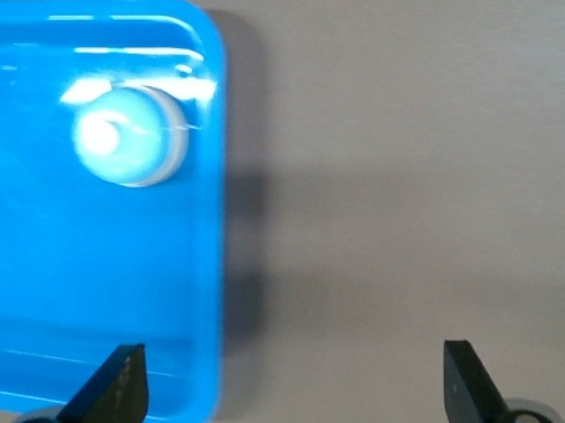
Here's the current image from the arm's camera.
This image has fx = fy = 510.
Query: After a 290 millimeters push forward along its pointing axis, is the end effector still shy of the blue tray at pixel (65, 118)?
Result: Nope.
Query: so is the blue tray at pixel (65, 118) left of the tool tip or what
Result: Yep.
